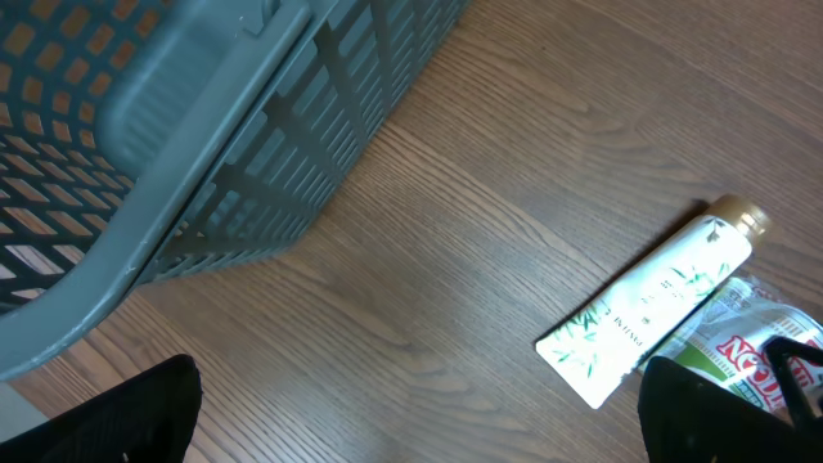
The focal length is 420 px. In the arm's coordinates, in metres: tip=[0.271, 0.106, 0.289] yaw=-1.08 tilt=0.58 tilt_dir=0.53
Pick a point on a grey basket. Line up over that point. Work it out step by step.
Grey basket: pixel (178, 158)
Spot straight below the gripper: (421, 307)
Offset right in the picture: about -0.079 m
Offset up in the picture: about 0.063 m
Picture right, in the arm's axes = (cos(yaw), sin(yaw)) = (cos(-1.08), sin(-1.08)) = (0.471, -0.882)
Picture up, in the arm's axes = (-sin(yaw), cos(yaw)) = (0.882, 0.471)
Move = offset right * picture right + offset up * picture up = -0.079 * (0.471, -0.882) + 0.063 * (0.882, 0.471) = (0.018, 0.099) m
Goal = tip + move = (0.271, 0.106) + (0.018, 0.099) = (0.289, 0.205) m
Length of the move = sqrt(0.018^2 + 0.099^2) = 0.101 m
Lined up before the move (within 0.02 m)? 0.101 >= 0.02, so no
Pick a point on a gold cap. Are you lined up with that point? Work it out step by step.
Gold cap: pixel (733, 207)
Spot straight below the gripper: (421, 307)
Offset right in the picture: about 0.263 m
Offset up in the picture: about 0.086 m
Picture right, in the arm's axes = (cos(yaw), sin(yaw)) = (cos(-1.08), sin(-1.08)) = (0.471, -0.882)
Picture up, in the arm's axes = (-sin(yaw), cos(yaw)) = (0.882, 0.471)
Move = offset right * picture right + offset up * picture up = 0.263 * (0.471, -0.882) + 0.086 * (0.882, 0.471) = (0.200, -0.191) m
Goal = tip + move = (0.271, 0.106) + (0.200, -0.191) = (0.471, -0.085) m
Length of the move = sqrt(0.200^2 + (-0.191)^2) = 0.277 m
Lined up (within 0.02 m)? 0.277 >= 0.02, so no
